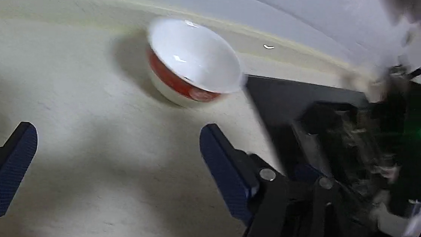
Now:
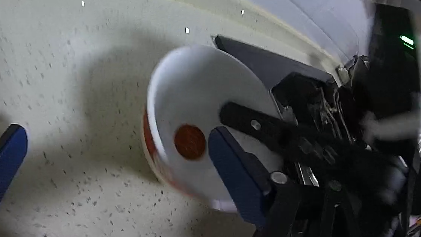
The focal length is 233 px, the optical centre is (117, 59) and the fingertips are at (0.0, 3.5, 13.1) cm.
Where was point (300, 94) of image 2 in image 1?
[321, 121]
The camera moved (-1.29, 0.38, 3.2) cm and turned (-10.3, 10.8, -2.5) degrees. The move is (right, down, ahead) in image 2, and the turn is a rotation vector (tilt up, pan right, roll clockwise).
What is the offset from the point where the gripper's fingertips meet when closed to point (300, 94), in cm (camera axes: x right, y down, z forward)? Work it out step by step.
Match in image 1: (321, 121)
Lens distortion: too large to triangulate
Estimated depth ≈ 21.8 cm
Right of the camera ≈ 22.4 cm
Down from the camera ≈ 4.4 cm
Offset = (right, down, depth) - fingertips = (22.4, 4.4, 21.8) - (0.0, 3.5, 13.1) = (22.4, 0.9, 8.7) cm
Between the fingers? no
